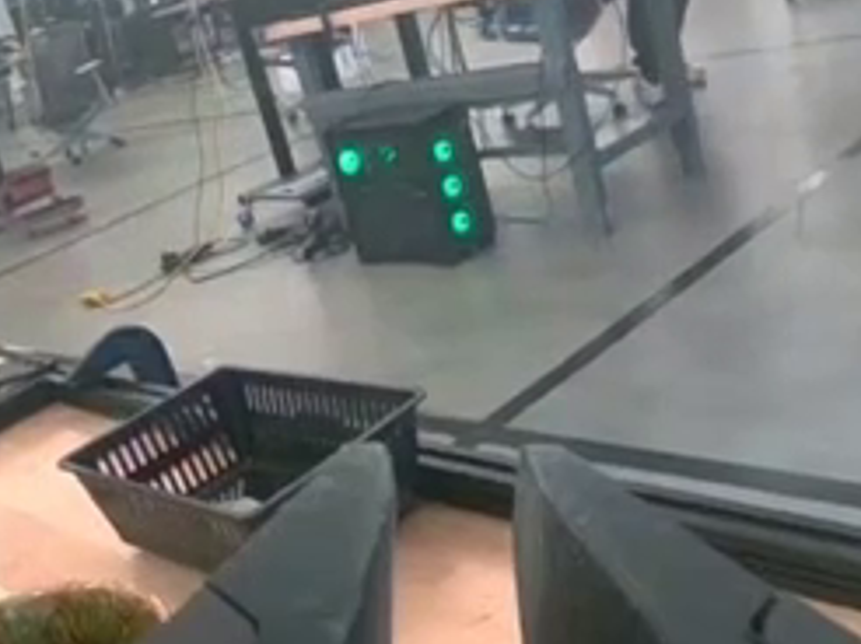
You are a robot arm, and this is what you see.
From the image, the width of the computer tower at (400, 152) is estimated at forty-nine centimetres.
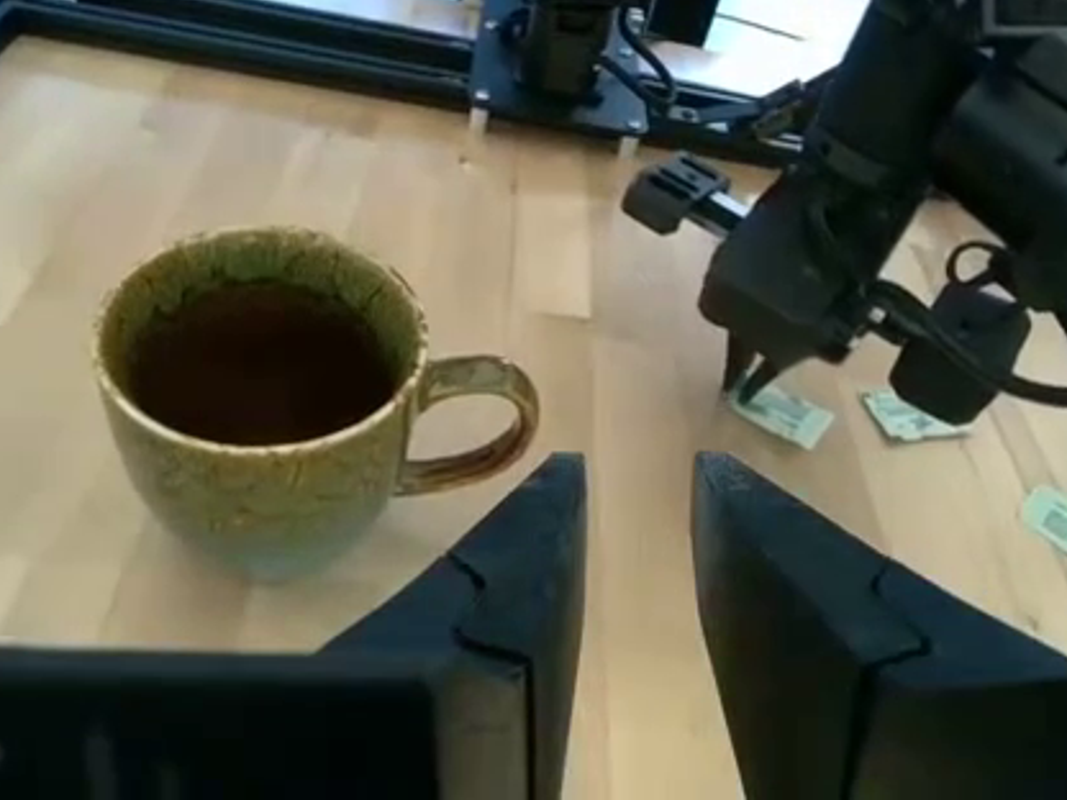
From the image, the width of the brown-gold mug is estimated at ten centimetres.
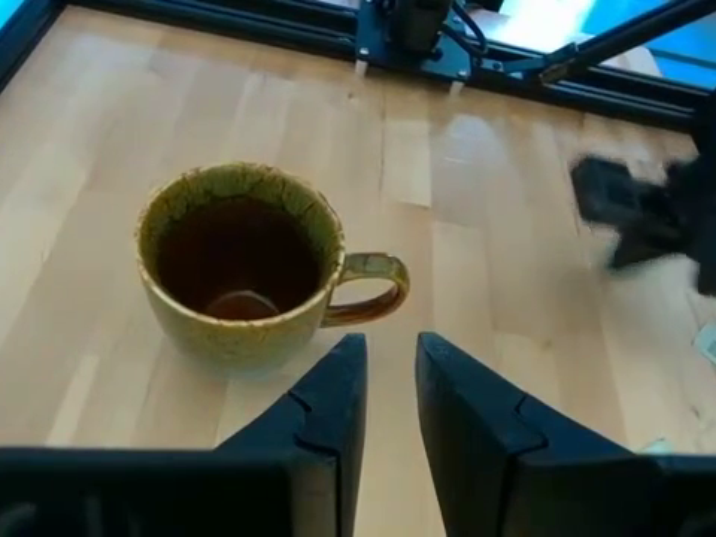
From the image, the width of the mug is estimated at ten centimetres.
